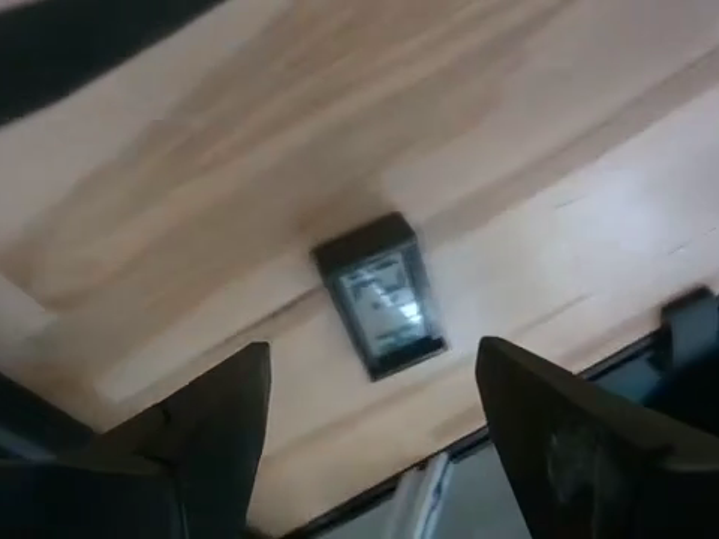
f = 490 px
### Check whether the distance from the camera to pixel (18, 349) is below 10 in. Reply YES or NO.
YES.

### closer to camera: the small timer at (379, 312) or pixel (162, 150)?
Pixel (162, 150).

### Which is the far one, pixel (120, 131) or pixel (686, 201)?
Pixel (686, 201).

### Tell me the distance from the viewpoint to pixel (534, 156).
7.0 in.

### Is pixel (256, 32) less than 8 in away from where the picture was taken? Reply YES or NO.
YES.

### How far does pixel (126, 357) lie from the point of view of this shot?
7.0 in.

